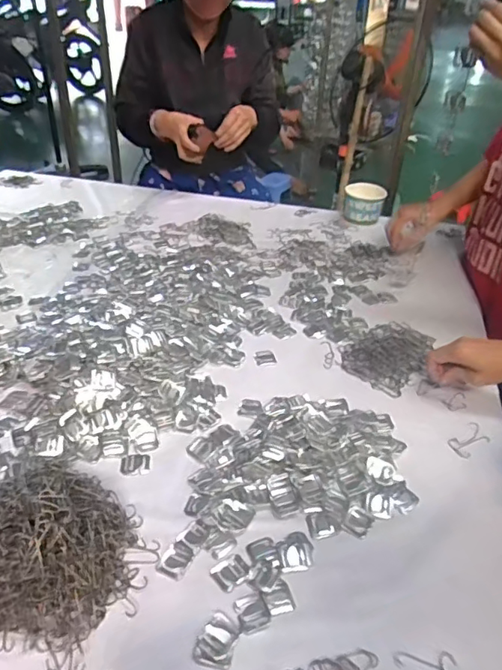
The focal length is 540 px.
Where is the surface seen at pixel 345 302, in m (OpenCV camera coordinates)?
(0.172, -0.059, 0.996)

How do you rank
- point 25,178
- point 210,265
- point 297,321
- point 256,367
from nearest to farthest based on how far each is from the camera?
point 256,367 → point 297,321 → point 210,265 → point 25,178

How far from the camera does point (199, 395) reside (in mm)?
755

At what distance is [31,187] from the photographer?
1394 millimetres

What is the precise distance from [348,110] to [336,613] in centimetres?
241.9

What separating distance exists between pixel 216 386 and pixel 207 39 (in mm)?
1062

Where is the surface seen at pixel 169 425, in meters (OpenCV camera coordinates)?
(-0.108, 0.121, 0.715)

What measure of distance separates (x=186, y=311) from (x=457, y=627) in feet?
1.928

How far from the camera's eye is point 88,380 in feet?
2.414

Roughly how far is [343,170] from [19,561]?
2428 millimetres

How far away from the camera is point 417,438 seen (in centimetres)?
71.2

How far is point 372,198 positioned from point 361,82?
4.620 ft

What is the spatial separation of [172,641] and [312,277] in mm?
715

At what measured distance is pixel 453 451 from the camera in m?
0.701

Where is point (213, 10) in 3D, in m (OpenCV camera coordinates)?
(-0.094, -0.822, 1.389)

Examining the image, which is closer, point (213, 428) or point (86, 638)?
point (86, 638)

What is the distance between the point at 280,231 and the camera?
4.081 feet

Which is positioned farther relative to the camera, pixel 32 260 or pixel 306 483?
pixel 32 260

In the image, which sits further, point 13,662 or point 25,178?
point 25,178

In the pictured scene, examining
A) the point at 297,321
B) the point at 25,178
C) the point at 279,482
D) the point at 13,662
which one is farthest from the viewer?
the point at 25,178

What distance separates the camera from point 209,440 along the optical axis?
0.701 m

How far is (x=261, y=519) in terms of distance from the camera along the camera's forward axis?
1.982ft

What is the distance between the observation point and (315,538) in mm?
591
